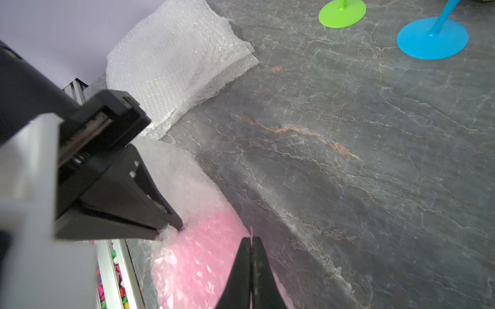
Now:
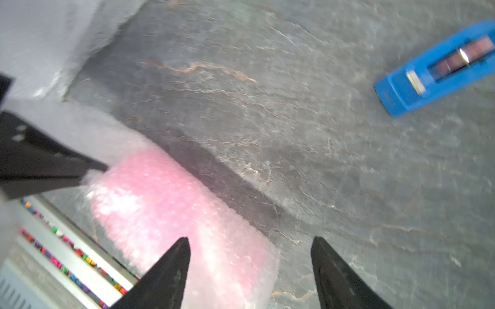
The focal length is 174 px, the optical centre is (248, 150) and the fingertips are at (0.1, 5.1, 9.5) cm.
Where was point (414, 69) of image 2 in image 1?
out of view
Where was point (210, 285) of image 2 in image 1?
out of view
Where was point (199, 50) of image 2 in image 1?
[295, 114]
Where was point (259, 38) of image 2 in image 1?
[368, 111]
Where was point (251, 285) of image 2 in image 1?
out of view
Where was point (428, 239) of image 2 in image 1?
out of view
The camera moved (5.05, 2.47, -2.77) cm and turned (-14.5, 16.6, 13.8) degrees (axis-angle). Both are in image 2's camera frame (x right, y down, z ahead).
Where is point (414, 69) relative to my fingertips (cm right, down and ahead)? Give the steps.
In image 1: out of view, so can't triangulate
Depth ≈ 20.0 cm
Right of the camera ≈ 19.1 cm
Down from the camera ≈ -8.7 cm
Offset = (right, down, depth) − fingertips = (19.1, -8.7, 20.0) − (0.1, 5.1, 9.5) = (19.0, -13.8, 10.5) cm
Would the fingertips close on that exact spot? no
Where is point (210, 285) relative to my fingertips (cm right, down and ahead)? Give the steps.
In image 1: out of view, so can't triangulate
Depth ≈ 15.0 cm
Right of the camera ≈ -3.3 cm
Down from the camera ≈ 10.9 cm
Offset = (right, down, depth) − fingertips = (-3.3, 10.9, 15.0) − (0.1, 5.1, 9.5) = (-3.4, 5.8, 5.5) cm
Would the fingertips close on that exact spot? no
